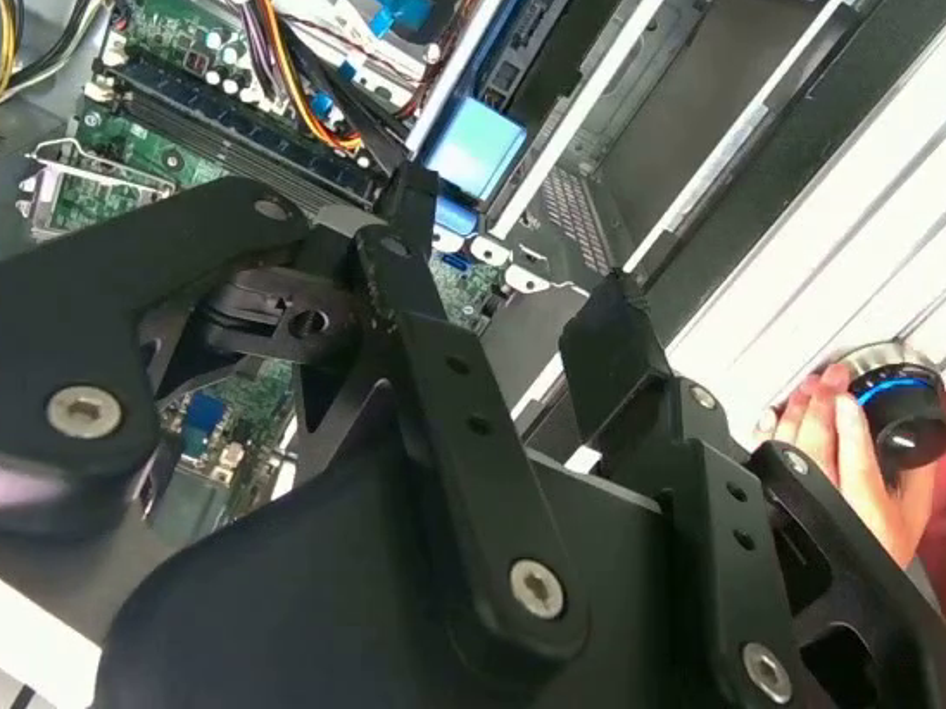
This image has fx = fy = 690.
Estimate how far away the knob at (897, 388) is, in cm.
40.2
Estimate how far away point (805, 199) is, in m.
0.383
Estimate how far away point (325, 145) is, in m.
0.350
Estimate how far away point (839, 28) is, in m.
0.180
